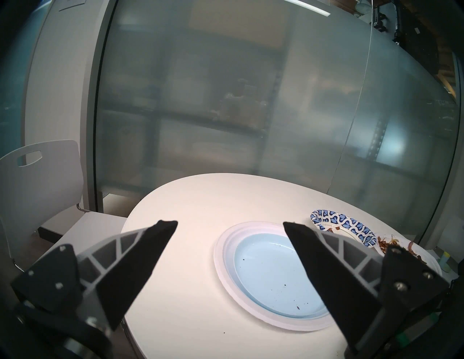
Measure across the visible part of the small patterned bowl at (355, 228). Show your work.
Physical span ≈ 18.1 cm
Edges: (311, 214), (376, 238)
Span in pixels = sqrt((376 - 311)^2 + (238 - 214)^2) = 69 px
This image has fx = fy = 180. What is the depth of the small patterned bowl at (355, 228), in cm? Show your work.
Distance = focal length * physical span / span in pixels = 180 * 18.1 / 69 = 47.2 cm
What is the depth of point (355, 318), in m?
0.05
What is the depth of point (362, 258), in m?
0.07
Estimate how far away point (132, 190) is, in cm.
97.1
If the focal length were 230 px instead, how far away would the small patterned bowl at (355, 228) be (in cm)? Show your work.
Distance = focal length * physical span / span in pixels = 230 * 18.1 / 69 = 60.3 cm
